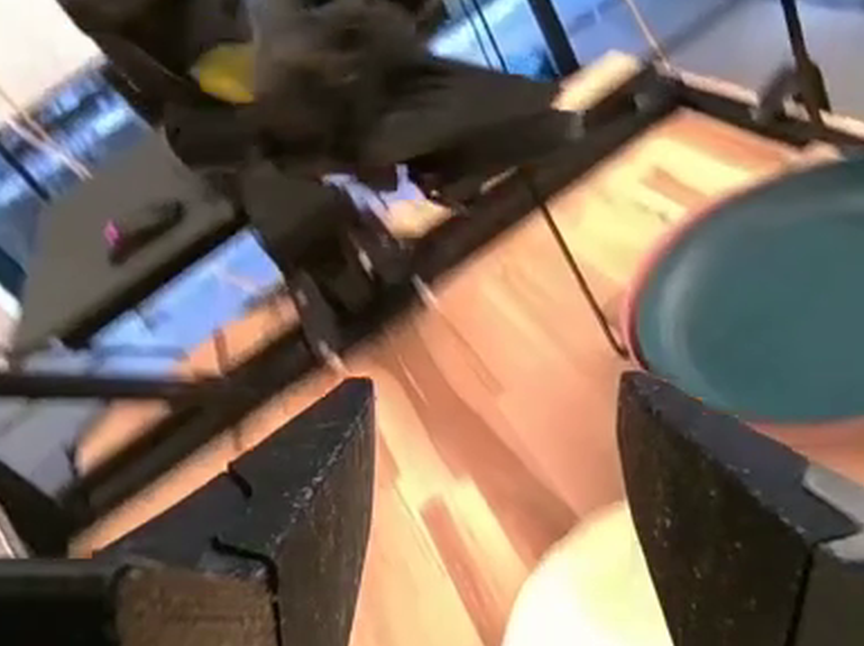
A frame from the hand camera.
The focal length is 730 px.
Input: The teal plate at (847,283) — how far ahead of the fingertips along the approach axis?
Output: 28 cm.
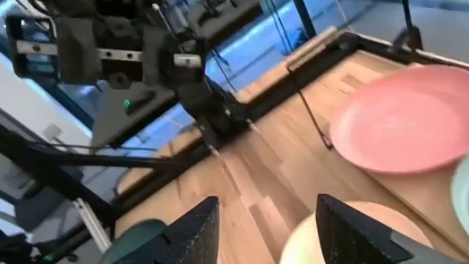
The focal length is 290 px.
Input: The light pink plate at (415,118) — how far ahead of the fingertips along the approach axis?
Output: 30 cm.
